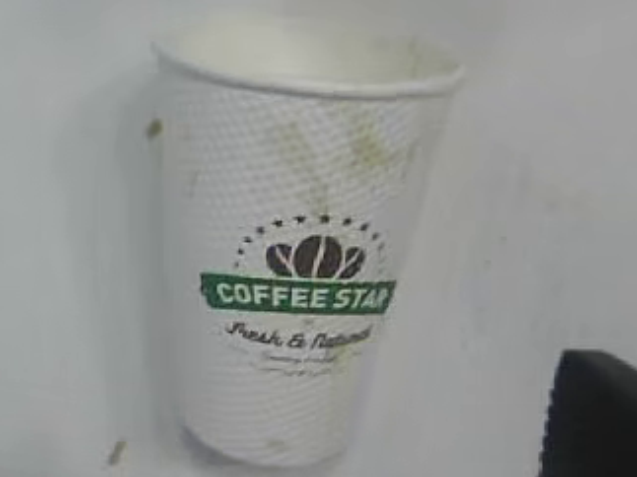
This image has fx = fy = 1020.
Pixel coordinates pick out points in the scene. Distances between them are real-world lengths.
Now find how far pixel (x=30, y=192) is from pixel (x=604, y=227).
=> roughly 0.180 m
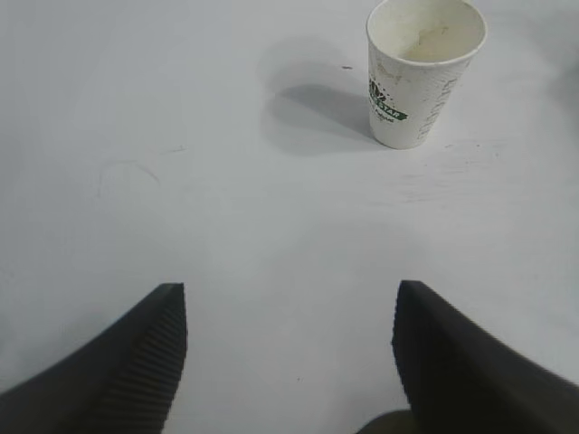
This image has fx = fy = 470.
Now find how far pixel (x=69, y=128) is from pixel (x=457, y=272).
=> roughly 0.394 m
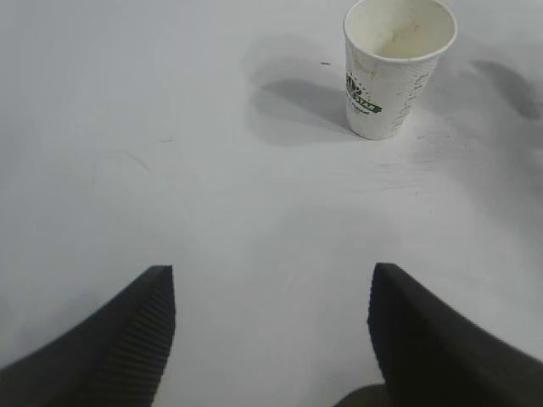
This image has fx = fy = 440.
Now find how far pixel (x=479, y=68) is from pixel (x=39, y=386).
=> roughly 0.525 m
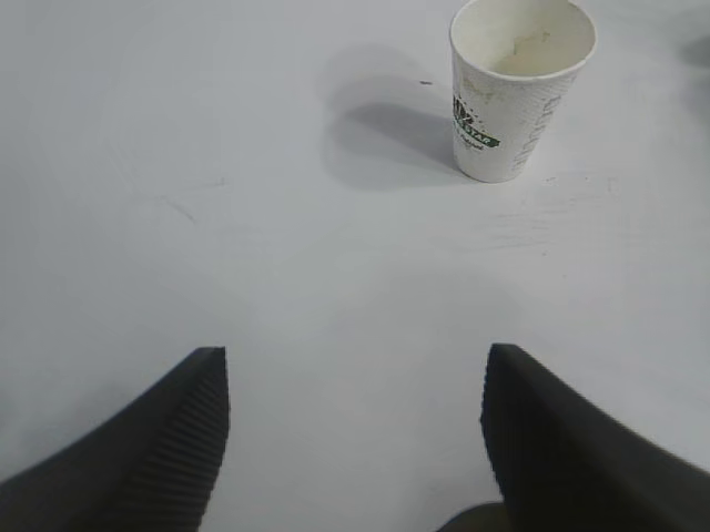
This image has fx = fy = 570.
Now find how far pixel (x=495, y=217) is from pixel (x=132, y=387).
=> roughly 0.279 m
